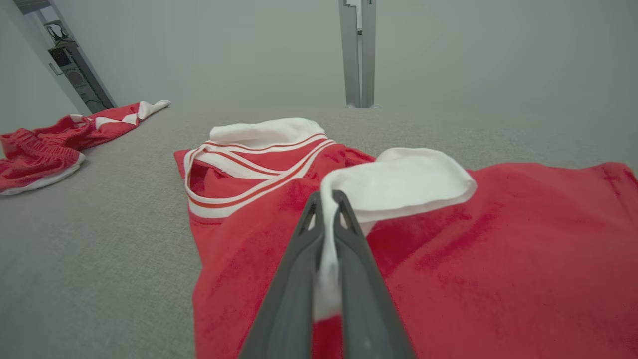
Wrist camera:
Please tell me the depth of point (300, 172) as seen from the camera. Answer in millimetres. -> It's 203 millimetres away.
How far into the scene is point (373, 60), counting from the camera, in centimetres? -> Approximately 58.4 centimetres.
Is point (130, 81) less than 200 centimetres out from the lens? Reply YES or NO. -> YES.
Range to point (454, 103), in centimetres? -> Approximately 58.4 centimetres.
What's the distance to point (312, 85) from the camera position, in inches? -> Depth: 26.4 inches.
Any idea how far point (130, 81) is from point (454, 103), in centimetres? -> Close to 105.2 centimetres.
